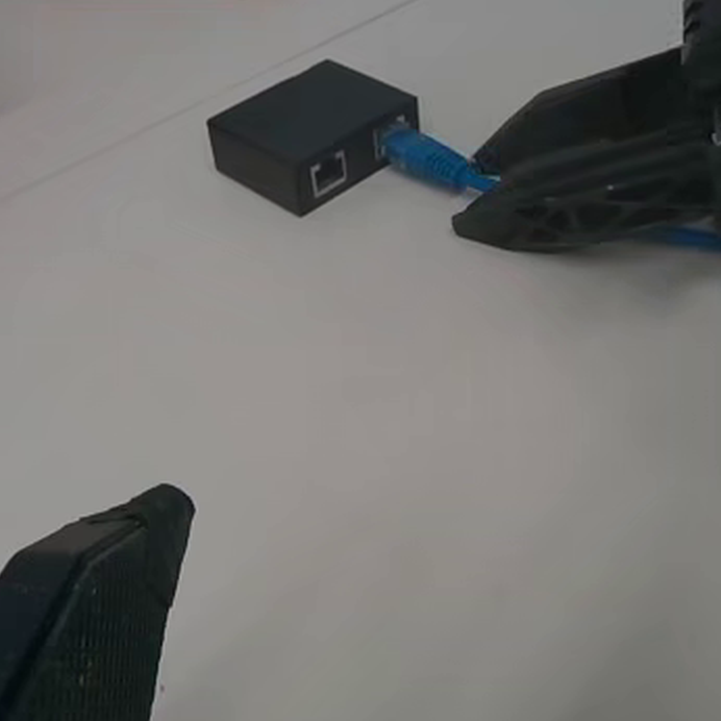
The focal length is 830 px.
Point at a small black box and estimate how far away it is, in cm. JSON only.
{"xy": [301, 142], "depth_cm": 26.1}
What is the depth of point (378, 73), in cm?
32.2
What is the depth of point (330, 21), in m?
0.36
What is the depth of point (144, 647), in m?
0.09
